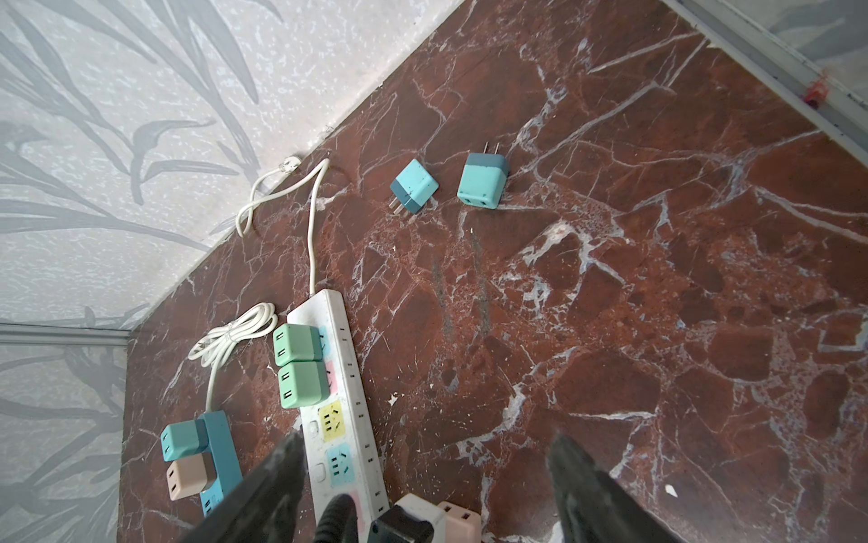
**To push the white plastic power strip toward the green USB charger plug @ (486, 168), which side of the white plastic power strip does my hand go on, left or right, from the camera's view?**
Left.

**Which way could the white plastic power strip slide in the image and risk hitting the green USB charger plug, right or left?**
Right.

